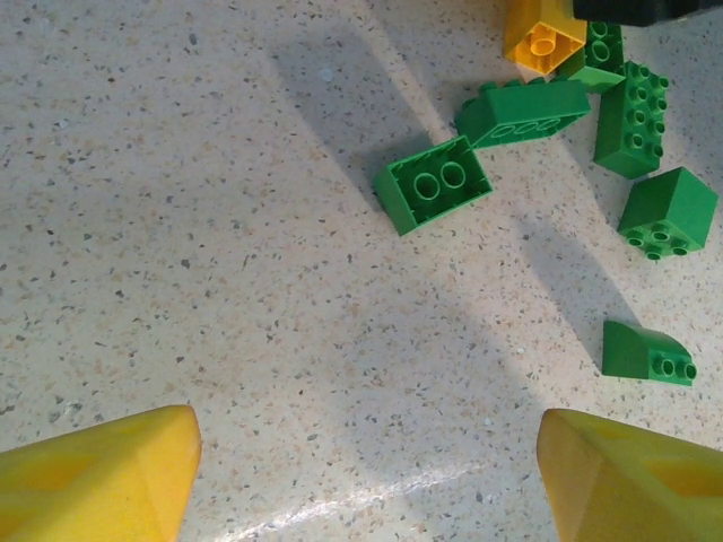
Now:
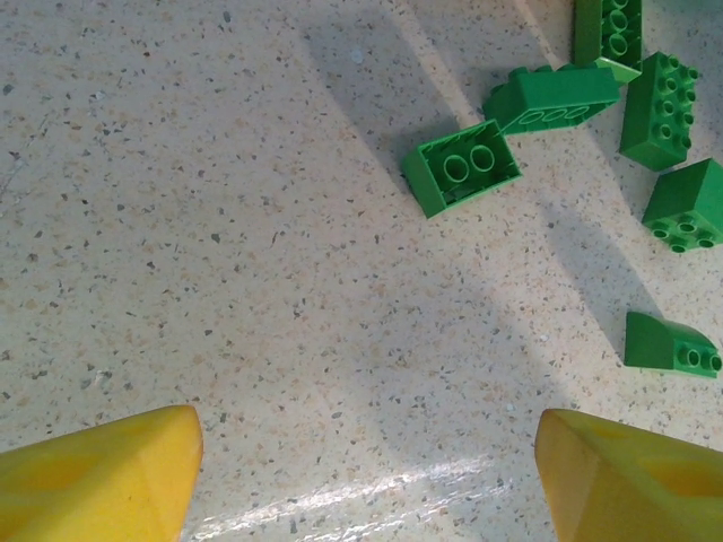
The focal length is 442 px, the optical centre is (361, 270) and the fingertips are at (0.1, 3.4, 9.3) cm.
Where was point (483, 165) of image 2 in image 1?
[454, 182]
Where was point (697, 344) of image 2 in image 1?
[672, 353]
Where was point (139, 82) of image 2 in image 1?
[104, 109]
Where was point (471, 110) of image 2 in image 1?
[443, 124]
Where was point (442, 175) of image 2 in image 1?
[412, 193]
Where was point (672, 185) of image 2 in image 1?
[646, 193]
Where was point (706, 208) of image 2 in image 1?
[678, 216]
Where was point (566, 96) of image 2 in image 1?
[537, 109]
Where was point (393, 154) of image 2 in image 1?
[365, 171]
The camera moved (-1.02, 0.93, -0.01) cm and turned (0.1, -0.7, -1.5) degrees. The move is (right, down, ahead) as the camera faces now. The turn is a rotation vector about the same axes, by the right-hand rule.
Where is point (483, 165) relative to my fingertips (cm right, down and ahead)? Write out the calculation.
In image 1: (454, 182)
Lens distortion: small
Without the rotation = (454, 182) rotated by (-0.1, 0.7, 1.5) degrees = (462, 185)
Disparity in x = 462 − 483 = -21 px
Pixels from centre = 462 − 361 = 101 px
Depth = (focal length × move right − pixels from centre × move ahead) / disparity = (442 × (-1.02) − 101 × (-0.01)) / (-21) = (-450.84 − (-1.01)) / (-21) = -449.83 / (-21) = 21.4 cm
Right of the camera = (x − centre x) × depth / focal length = (483 − 361) × 21.4 / 442 = 5.9 cm
Down from the camera = (y − centre y) × depth / focal length = (165 − 270) × 21.4 / 442 = -5.1 cm
Offset = (right, down, depth) − fingertips = (5.9, -5.1, 21.4) − (0.1, 3.4, 9.3) = (5.8, -8.5, 12.1) cm
Between the fingers? no
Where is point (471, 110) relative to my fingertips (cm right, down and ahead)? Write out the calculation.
In image 1: (443, 124)
Lens distortion: small
Without the rotation = (443, 124) rotated by (-0.1, 0.7, 1.5) degrees = (452, 127)
Disparity in x = 452 − 471 = -19 px
Pixels from centre = 452 − 361 = 91 px
Depth = (focal length × move right − pixels from centre × move ahead) / disparity = (442 × (-1.02) − 91 × (-0.01)) / (-19) = (-450.84 − (-0.91)) / (-19) = -449.93 / (-19) = 23.7 cm
Right of the camera ≈ 6.0 cm
Down from the camera ≈ -8.7 cm
Offset = (right, down, depth) − fingertips = (6.0, -8.7, 23.7) − (0.1, 3.4, 9.3) = (5.9, -12.1, 14.4) cm
Between the fingers? no
